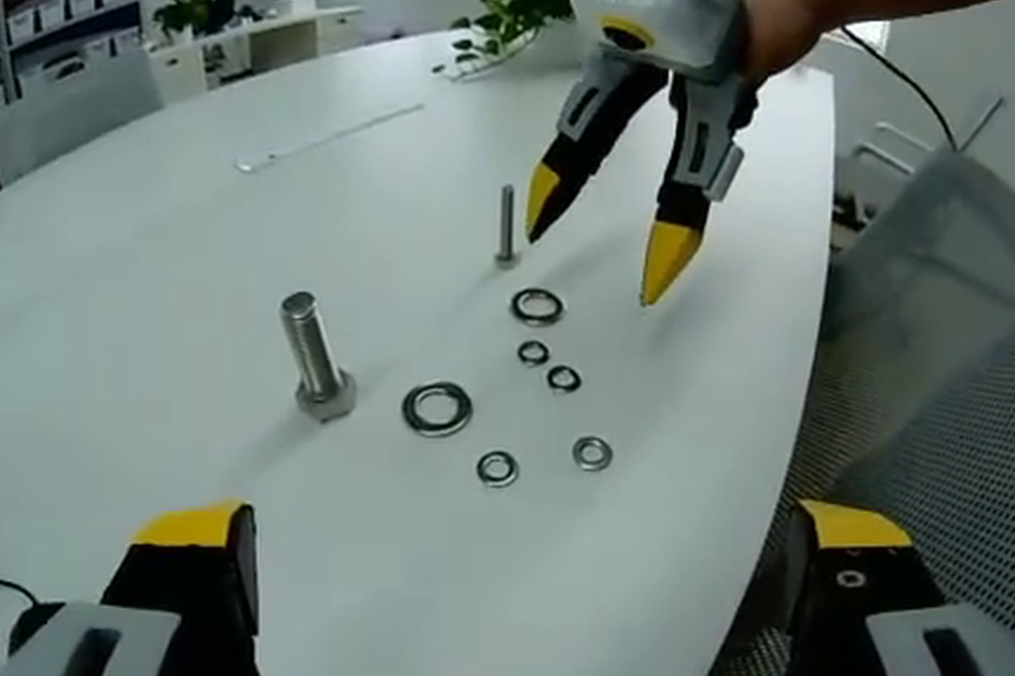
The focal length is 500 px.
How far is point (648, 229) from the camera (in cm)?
41.9
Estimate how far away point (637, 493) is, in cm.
21.7
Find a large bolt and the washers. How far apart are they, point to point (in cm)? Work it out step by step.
Large bolt: pixel (309, 352), depth ≈ 22.5 cm
Washers: pixel (434, 408), depth ≈ 25.6 cm
Offset in the image plane ≈ 6.5 cm
Depth offset = 25.6 - 22.5 = 3.1 cm
Total distance = √(offset in the image plane² + depth offset²) = √(6.5² + 3.1²) = 7.2 cm
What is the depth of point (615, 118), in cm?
27.6
